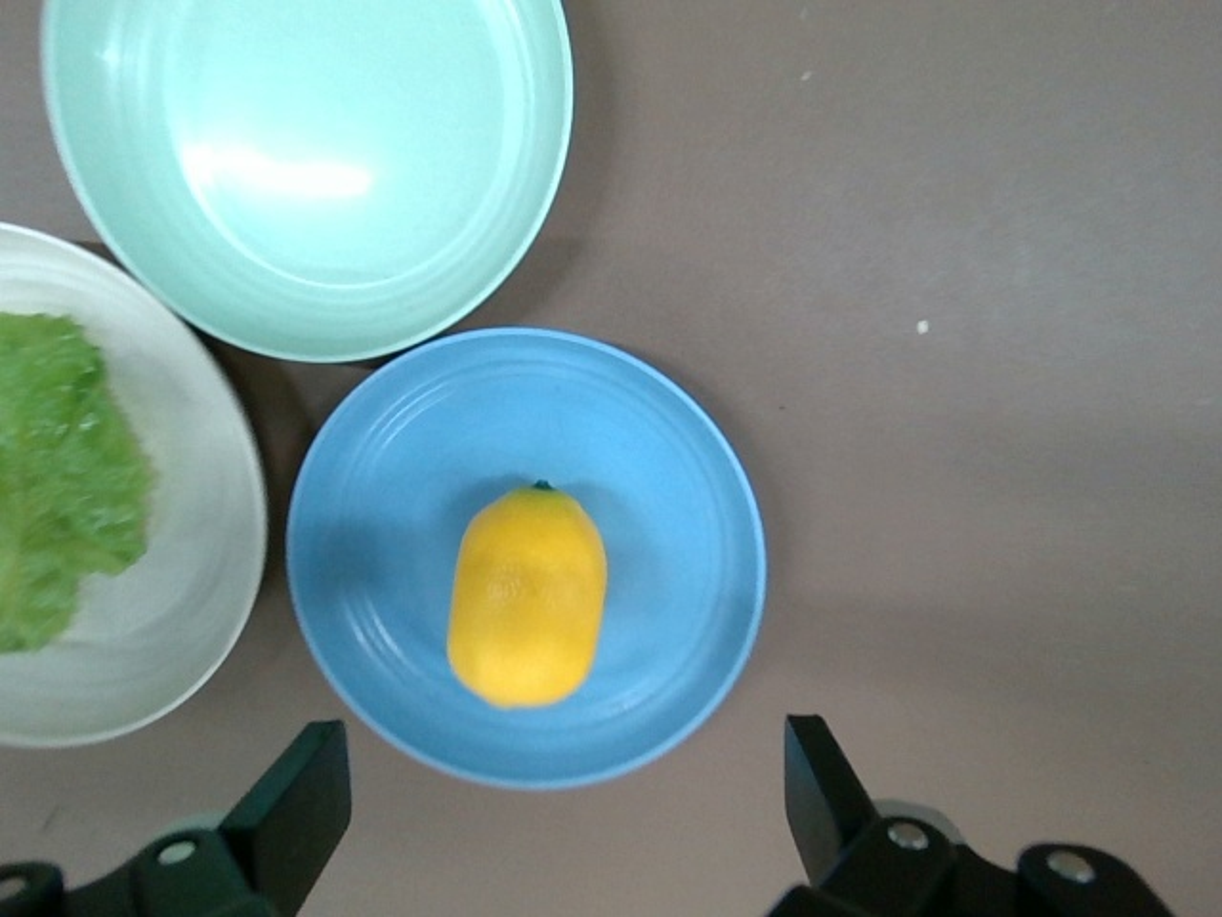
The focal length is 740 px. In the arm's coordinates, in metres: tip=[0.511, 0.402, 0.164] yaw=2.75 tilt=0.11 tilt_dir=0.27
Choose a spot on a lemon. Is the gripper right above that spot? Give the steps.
Lemon: pixel (531, 558)
Going straight down, the gripper lands at: (617, 536)
Offset right in the image ≈ -0.028 m
Offset up in the image ≈ 0.005 m (measured in the arm's xy plane; from this camera angle, the point appears below the landing spot)
Image right, in the arm's axes = (cos(yaw), sin(yaw)) = (cos(2.75), sin(2.75)) = (-0.924, 0.382)
Image up, in the arm's axes = (-sin(yaw), cos(yaw)) = (-0.382, -0.924)
Move = offset right · image right + offset up · image up = -0.028 · (-0.924, 0.382) + 0.005 · (-0.382, -0.924) = (0.024, -0.015) m
Target = tip + move = (0.511, 0.402) + (0.024, -0.015) = (0.535, 0.387) m
Length of the move = √(0.024² + (-0.015)²) = 0.028 m
Lined up (within 0.02 m)? 0.028 ≥ 0.02, so no
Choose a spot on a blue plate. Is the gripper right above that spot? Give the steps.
Blue plate: pixel (478, 415)
Going straight down, the gripper lands at: (617, 536)
Offset right in the image ≈ -0.057 m
Offset up in the image ≈ 0.052 m
Image right, in the arm's axes = (cos(yaw), sin(yaw)) = (cos(2.75), sin(2.75)) = (-0.924, 0.382)
Image up, in the arm's axes = (-sin(yaw), cos(yaw)) = (-0.382, -0.924)
Move = offset right · image right + offset up · image up = -0.057 · (-0.924, 0.382) + 0.052 · (-0.382, -0.924) = (0.033, -0.070) m
Target = tip + move = (0.511, 0.402) + (0.033, -0.070) = (0.544, 0.332) m
Length of the move = √(0.033² + (-0.070)²) = 0.077 m
Lined up (within 0.02 m)? 0.077 ≥ 0.02, so no
